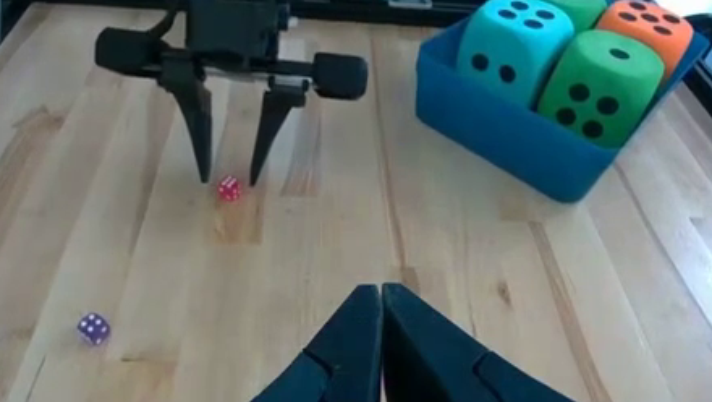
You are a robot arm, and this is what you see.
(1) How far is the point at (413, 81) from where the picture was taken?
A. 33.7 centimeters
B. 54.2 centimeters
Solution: B
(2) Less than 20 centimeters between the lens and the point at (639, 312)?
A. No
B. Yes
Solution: A
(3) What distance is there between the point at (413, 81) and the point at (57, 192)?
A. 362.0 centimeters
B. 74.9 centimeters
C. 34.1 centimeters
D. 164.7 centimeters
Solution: C
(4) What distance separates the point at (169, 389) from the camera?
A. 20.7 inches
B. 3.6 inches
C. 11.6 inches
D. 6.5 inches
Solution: C
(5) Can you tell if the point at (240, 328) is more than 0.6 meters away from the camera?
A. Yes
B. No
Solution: B
